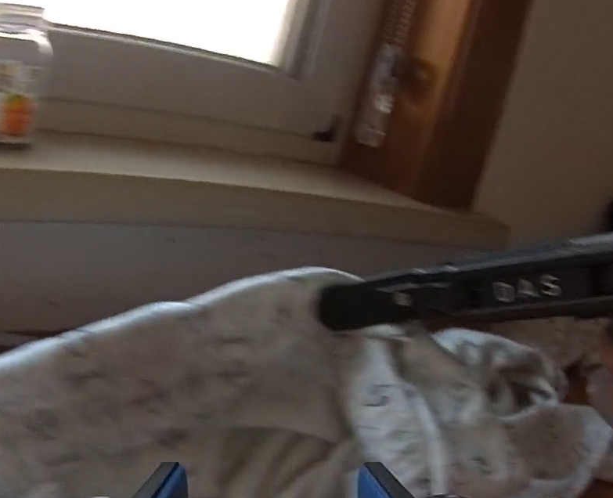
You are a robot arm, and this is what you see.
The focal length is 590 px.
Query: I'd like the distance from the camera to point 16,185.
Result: approx. 27.6 cm
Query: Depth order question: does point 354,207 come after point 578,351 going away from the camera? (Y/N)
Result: N
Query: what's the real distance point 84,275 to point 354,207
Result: approx. 19.3 cm
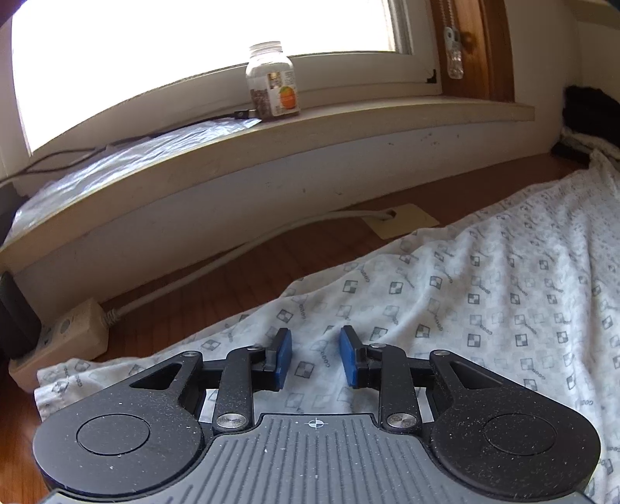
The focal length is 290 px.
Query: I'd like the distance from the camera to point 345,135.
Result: approx. 24.6 cm
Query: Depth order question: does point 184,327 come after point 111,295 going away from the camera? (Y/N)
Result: N
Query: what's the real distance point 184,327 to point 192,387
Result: approx. 14.2 cm
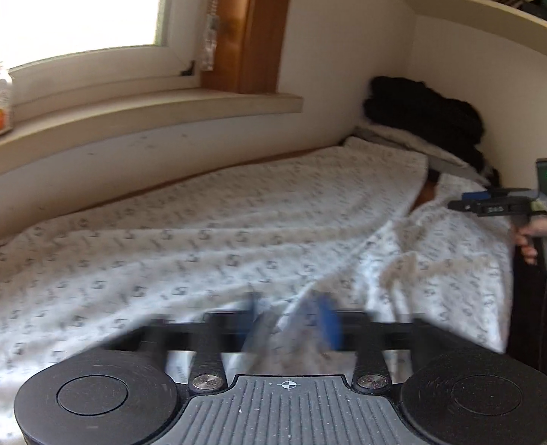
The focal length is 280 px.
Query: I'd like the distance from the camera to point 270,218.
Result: approx. 29.2 cm
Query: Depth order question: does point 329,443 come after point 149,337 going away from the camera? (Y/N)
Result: N
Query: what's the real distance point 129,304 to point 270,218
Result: approx. 16.5 cm
